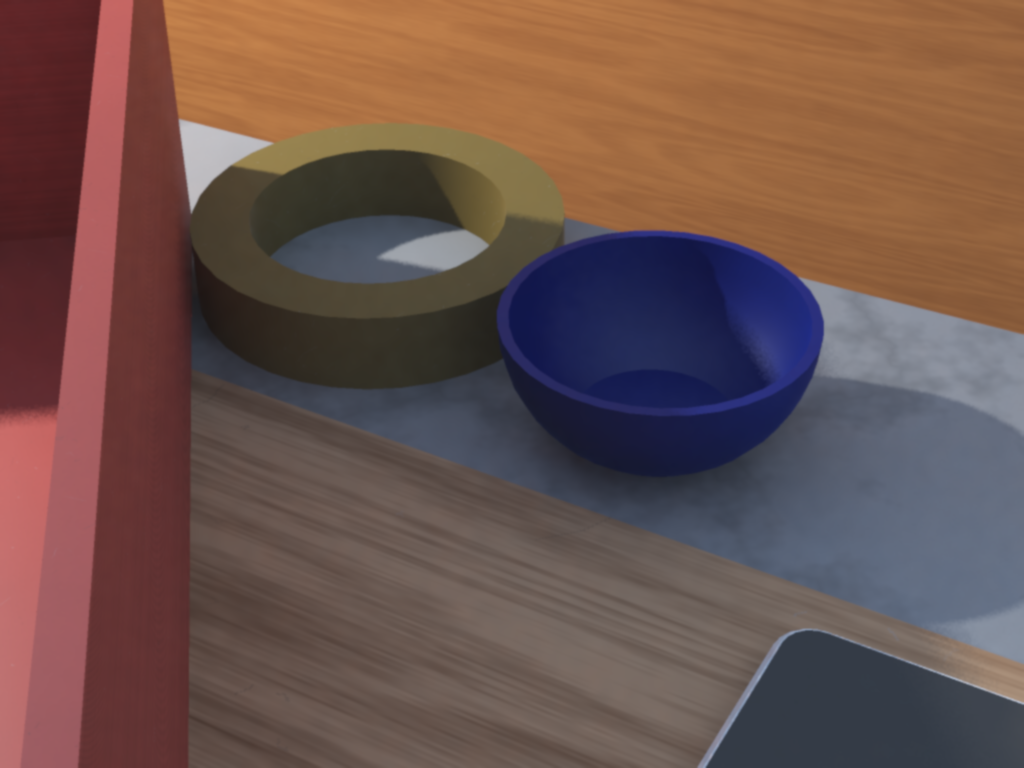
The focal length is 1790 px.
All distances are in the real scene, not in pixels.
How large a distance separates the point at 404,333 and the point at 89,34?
0.132 m

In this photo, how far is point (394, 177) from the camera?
565 mm

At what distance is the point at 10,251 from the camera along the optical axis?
551mm

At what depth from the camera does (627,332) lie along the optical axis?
500 millimetres

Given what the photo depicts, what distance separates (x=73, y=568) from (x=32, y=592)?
175 mm

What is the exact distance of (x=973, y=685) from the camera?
0.396 m

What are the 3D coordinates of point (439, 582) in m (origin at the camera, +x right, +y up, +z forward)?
(-0.018, -0.048, 0.435)

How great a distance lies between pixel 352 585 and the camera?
43.4cm

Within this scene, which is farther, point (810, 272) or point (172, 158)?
point (810, 272)

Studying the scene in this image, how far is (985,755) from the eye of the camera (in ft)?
1.244

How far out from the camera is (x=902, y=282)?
0.769 meters

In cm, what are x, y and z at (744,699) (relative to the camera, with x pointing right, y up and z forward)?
(5.1, -6.9, 39.3)

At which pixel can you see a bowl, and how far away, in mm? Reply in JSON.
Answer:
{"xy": [659, 348], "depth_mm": 500}

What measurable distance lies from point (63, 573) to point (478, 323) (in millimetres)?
245

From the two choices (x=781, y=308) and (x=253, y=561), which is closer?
(x=253, y=561)

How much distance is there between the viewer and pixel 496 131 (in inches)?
32.48

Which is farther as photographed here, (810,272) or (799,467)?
(810,272)

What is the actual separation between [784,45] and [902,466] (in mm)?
308
